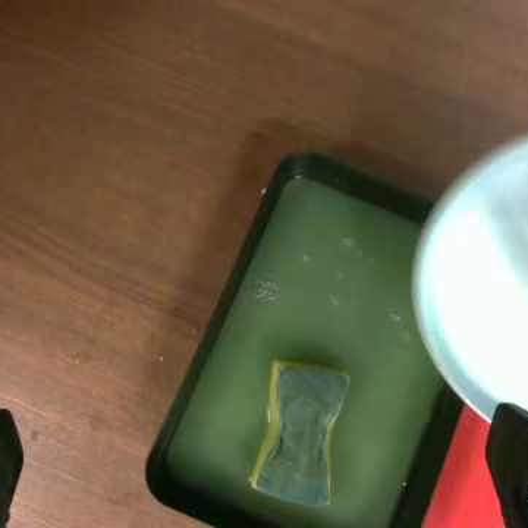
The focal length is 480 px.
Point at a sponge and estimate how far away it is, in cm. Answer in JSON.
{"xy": [299, 431], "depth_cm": 33.4}
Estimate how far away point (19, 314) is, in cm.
37.6
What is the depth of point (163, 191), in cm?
39.5
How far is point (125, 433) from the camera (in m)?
0.362
